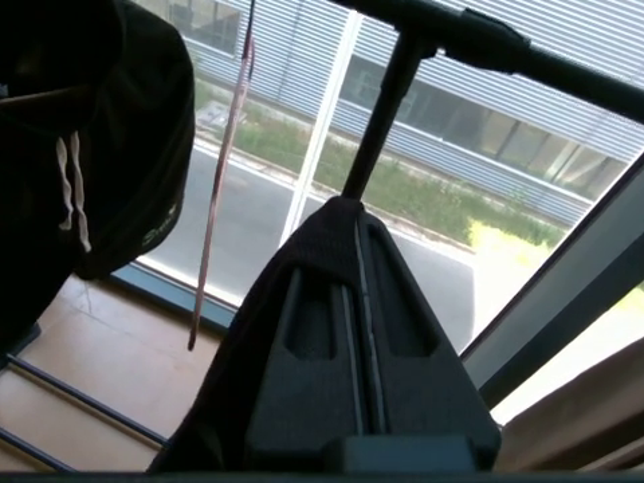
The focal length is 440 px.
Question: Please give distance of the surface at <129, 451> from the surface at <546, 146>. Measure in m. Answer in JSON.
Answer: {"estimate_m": 1.217}

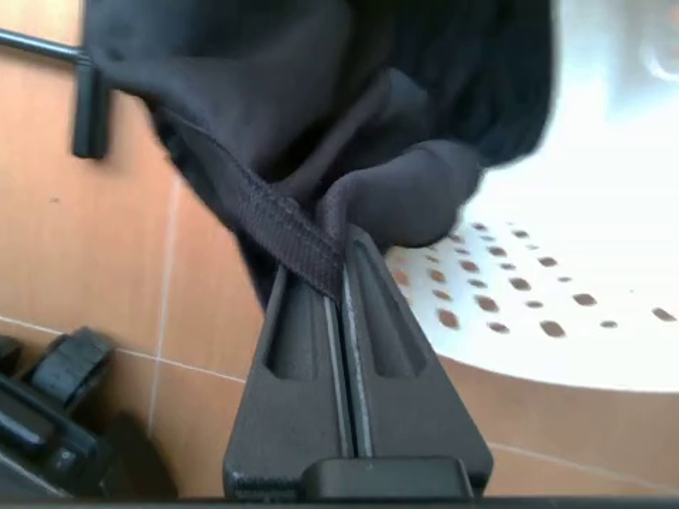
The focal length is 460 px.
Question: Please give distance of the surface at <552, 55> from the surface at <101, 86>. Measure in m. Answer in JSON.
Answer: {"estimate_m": 0.500}

